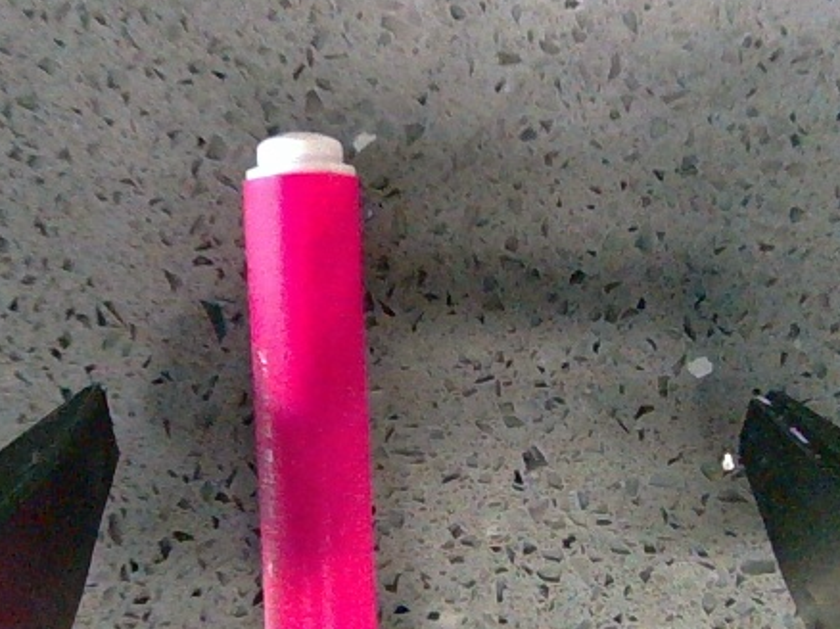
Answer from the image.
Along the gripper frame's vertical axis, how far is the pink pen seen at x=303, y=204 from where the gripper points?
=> Up: 1.0 in
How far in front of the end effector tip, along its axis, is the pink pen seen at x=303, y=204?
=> About 0.3 in
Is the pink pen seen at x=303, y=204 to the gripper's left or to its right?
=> Left
